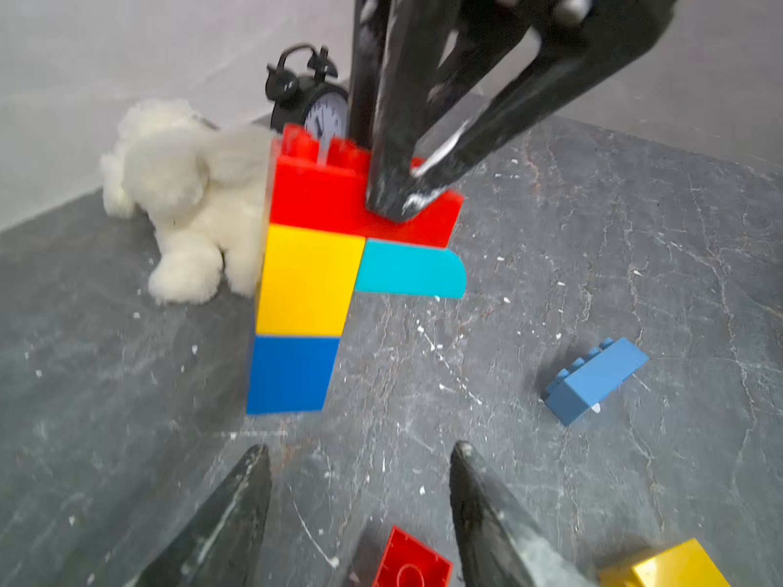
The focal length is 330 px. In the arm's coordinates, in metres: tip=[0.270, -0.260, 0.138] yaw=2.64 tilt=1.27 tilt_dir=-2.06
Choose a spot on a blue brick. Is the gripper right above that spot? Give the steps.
Blue brick: pixel (583, 384)
Spot straight below the gripper: (369, 550)
Gap right in the picture ≈ 0.137 m
Gap up in the picture ≈ 0.074 m
Picture right, in the arm's axes = (cos(yaw), sin(yaw)) = (cos(2.64), sin(2.64)) = (-0.877, 0.481)
Picture up, in the arm's axes = (-sin(yaw), cos(yaw)) = (-0.481, -0.877)
Move = gap right × picture right + gap up × picture up = 0.137 × (-0.877, 0.481) + 0.074 × (-0.481, -0.877) = (-0.156, 0.001) m
New position = tip + move = (0.270, -0.260) + (-0.156, 0.001) = (0.114, -0.259) m
Distance to move = √((-0.156)² + 0.001²) = 0.156 m
Lined up (within 0.02 m)? 0.156 ≥ 0.02, so no
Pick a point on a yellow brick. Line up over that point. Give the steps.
Yellow brick: pixel (312, 259)
Spot straight below the gripper: (369, 550)
Gap right in the picture ≈ -0.013 m
Gap up in the picture ≈ 0.045 m
Picture right, in the arm's axes = (cos(yaw), sin(yaw)) = (cos(2.64), sin(2.64)) = (-0.877, 0.481)
Picture up, in the arm's axes = (-sin(yaw), cos(yaw)) = (-0.481, -0.877)
Move = gap right × picture right + gap up × picture up = -0.013 × (-0.877, 0.481) + 0.045 × (-0.481, -0.877) = (-0.010, -0.046) m
New position = tip + move = (0.270, -0.260) + (-0.010, -0.046) = (0.260, -0.306) m
Distance to move = √((-0.010)² + (-0.046)²) = 0.047 m
Lined up to begin with (within 0.02 m)? 0.047 ≥ 0.02, so no
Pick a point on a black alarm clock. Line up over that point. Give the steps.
Black alarm clock: pixel (309, 101)
Spot straight below the gripper: (369, 550)
Gap right in the picture ≈ -0.053 m
Gap up in the picture ≈ 0.336 m
Picture right, in the arm's axes = (cos(yaw), sin(yaw)) = (cos(2.64), sin(2.64)) = (-0.877, 0.481)
Picture up, in the arm's axes = (-sin(yaw), cos(yaw)) = (-0.481, -0.877)
Move = gap right × picture right + gap up × picture up = -0.053 × (-0.877, 0.481) + 0.336 × (-0.481, -0.877) = (-0.115, -0.320) m
New position = tip + move = (0.270, -0.260) + (-0.115, -0.320) = (0.155, -0.580) m
Distance to move = √((-0.115)² + (-0.320)²) = 0.340 m
Lined up to begin with (within 0.02 m)? 0.340 ≥ 0.02, so no
